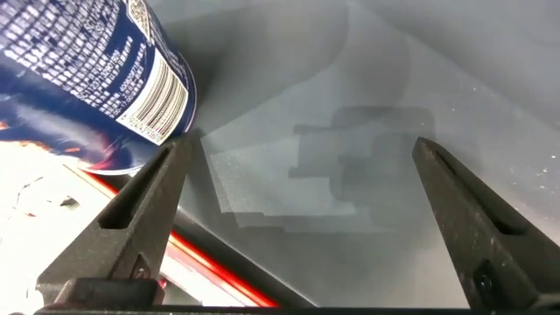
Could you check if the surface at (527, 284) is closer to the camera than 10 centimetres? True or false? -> true
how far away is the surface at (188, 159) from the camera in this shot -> Depth: 13.0 centimetres.
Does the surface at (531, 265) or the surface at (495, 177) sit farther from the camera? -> My answer is the surface at (495, 177).
